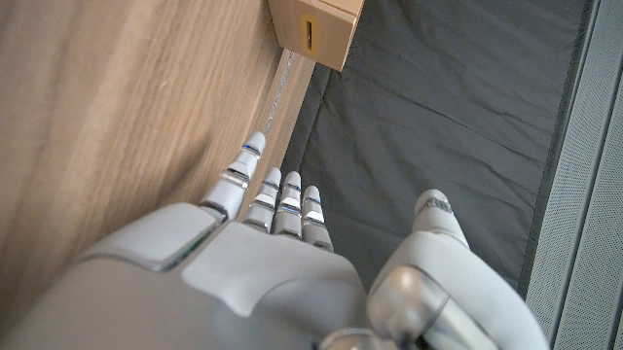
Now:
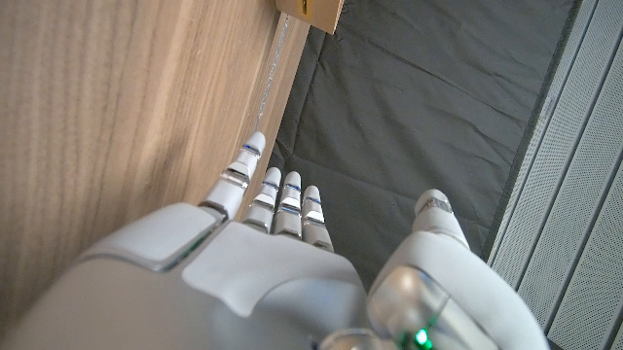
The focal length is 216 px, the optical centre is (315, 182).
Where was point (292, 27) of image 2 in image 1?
[296, 67]
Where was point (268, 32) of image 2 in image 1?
[268, 68]
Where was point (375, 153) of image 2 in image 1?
[384, 194]
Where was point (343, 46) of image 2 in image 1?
[347, 86]
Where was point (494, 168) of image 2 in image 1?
[516, 211]
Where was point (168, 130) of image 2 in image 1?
[105, 192]
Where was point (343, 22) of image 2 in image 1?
[347, 64]
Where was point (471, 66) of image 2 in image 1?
[480, 106]
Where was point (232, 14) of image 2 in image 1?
[219, 41]
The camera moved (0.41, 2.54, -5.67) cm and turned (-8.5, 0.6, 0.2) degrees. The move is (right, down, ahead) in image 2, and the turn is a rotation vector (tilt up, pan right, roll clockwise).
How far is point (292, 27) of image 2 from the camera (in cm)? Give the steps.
Match in image 1: (296, 67)
Lens distortion: small, but non-square pixels can throw off triangulation
Depth by eye ≈ 43.0 cm
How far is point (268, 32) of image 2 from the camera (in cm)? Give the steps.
Match in image 1: (268, 68)
Lens distortion: small, but non-square pixels can throw off triangulation
Depth by eye ≈ 30.2 cm
